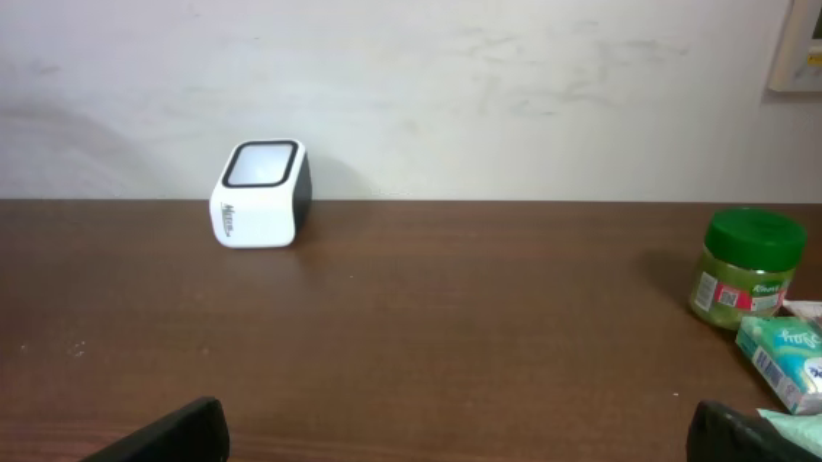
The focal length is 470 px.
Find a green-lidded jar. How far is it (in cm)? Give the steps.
Pixel: (754, 238)
Edges: (728, 327), (763, 210)
Size in the image = sqrt((763 - 728)^2 + (327 - 210)^2) = 122 px
Physical size ≈ 9.9 cm
Distance from the camera = focal length * physical size / size in the image = 470 * 9.9 / 122 = 38.1 cm
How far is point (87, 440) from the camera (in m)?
0.301
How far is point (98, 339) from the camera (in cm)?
39.0
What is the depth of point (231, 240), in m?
0.516
